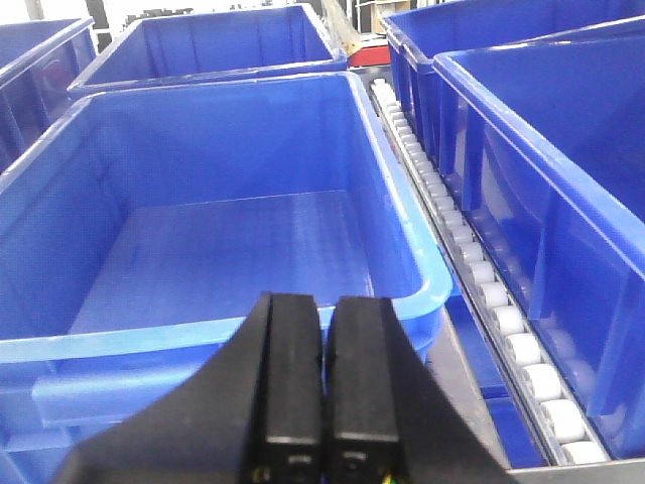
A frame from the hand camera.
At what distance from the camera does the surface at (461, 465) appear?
~0.068m

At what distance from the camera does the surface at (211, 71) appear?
~0.984m

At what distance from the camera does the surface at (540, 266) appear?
~0.407m

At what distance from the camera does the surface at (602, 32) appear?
~0.609m

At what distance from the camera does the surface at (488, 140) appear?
~0.497m

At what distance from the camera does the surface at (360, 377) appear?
~0.088m

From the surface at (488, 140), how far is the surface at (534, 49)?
~0.201m

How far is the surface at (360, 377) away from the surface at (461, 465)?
~0.024m

